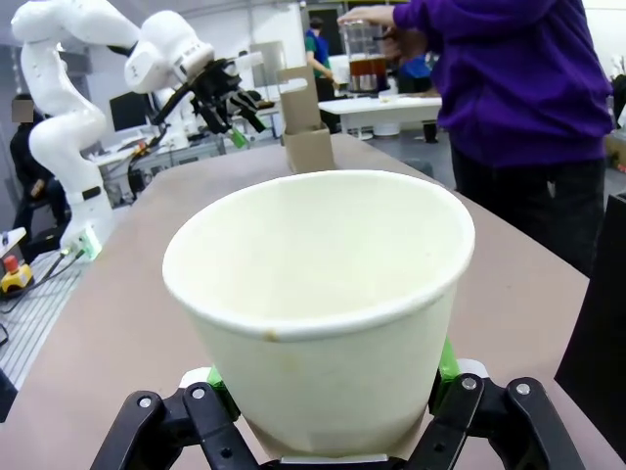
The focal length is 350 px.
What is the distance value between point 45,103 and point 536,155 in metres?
1.064

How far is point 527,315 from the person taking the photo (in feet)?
0.894

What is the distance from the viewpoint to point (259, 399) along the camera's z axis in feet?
0.265

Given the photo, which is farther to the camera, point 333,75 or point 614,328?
point 333,75

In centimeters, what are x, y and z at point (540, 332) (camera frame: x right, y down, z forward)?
(19.1, 7.4, 25.1)

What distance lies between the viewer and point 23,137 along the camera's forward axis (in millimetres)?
2316

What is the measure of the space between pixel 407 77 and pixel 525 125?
4.759m

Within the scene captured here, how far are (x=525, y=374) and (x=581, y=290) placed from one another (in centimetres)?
13.5

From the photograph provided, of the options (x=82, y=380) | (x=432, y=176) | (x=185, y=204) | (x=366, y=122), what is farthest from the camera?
(x=432, y=176)

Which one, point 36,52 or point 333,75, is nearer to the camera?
point 36,52

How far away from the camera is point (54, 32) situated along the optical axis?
59.9 centimetres

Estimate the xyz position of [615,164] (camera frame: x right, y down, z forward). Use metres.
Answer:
(3.618, -0.949, 3.072)

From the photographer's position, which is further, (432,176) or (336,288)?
(432,176)

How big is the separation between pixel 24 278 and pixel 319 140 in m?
0.844

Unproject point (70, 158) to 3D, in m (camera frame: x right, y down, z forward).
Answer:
(-0.598, -0.211, 0.726)

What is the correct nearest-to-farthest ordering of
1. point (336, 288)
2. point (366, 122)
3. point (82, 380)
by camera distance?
point (336, 288), point (82, 380), point (366, 122)

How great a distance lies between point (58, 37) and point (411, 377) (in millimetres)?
1031

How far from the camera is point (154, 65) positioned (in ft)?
1.942

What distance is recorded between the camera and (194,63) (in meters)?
0.583

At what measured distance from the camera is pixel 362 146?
35.24 inches

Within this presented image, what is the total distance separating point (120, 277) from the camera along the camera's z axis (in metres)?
0.444

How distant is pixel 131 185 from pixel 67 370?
2.233 meters

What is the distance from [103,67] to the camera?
16.474 ft
